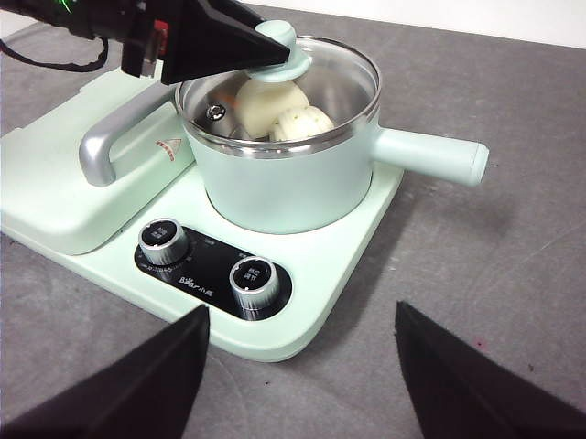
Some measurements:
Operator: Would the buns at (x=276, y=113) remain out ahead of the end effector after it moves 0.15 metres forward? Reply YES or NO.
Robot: YES
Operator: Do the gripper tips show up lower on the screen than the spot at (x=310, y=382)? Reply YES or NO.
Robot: NO.
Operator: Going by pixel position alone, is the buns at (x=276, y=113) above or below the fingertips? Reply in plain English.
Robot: The buns at (x=276, y=113) appears above the fingertips in the picture.
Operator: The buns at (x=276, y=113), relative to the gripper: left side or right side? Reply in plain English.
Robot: The buns at (x=276, y=113) lies to the gripper's left.
